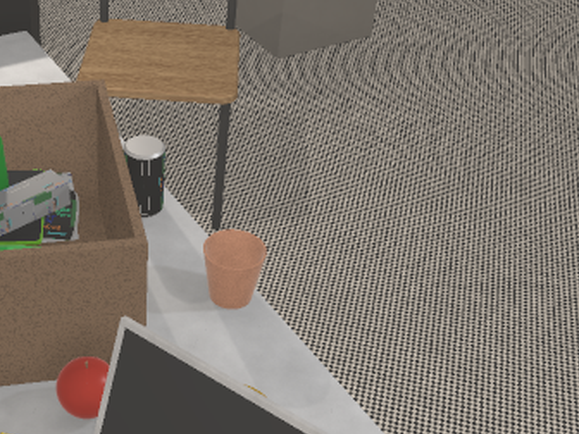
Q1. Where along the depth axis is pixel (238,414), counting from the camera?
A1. About 3.3 feet

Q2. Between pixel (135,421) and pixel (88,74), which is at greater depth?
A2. Pixel (88,74)

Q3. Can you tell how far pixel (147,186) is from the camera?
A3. About 4.9 feet

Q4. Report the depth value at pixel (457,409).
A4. About 7.8 feet

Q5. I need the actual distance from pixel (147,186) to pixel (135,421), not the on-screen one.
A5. About 1.6 feet

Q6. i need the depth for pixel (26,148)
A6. About 4.8 feet

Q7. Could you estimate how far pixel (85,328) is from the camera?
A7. About 3.9 feet

